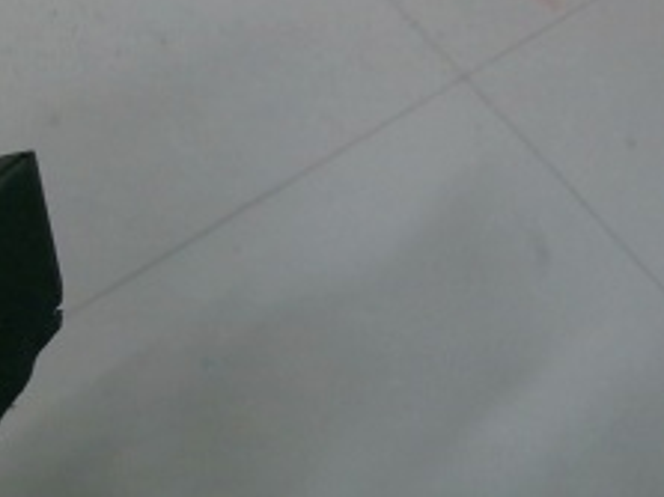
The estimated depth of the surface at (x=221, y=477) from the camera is 12 cm.
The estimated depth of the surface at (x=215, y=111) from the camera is 15 cm.
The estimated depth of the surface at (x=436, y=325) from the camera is 14 cm.
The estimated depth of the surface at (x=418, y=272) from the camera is 14 cm.
